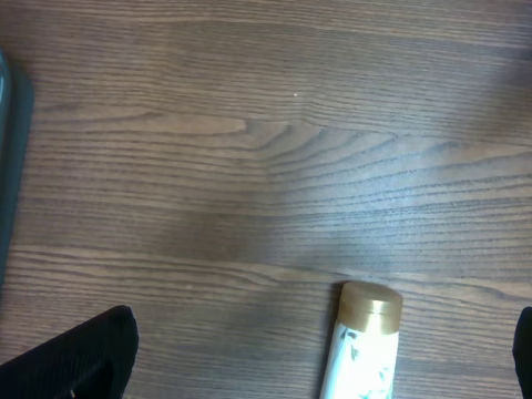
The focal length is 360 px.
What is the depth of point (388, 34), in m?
0.320
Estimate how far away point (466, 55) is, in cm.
32.2
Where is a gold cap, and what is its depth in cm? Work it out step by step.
Location: (369, 303)
Edges: (340, 302), (401, 313)
Span in pixels = √((401 − 340)² + (313 − 302)²) = 62 px
Actual span ≈ 4.5 cm
Distance from the camera = focal length × actual span ÷ span in pixels = 360 × 4.5 ÷ 62 = 26.1 cm
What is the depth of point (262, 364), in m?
0.299
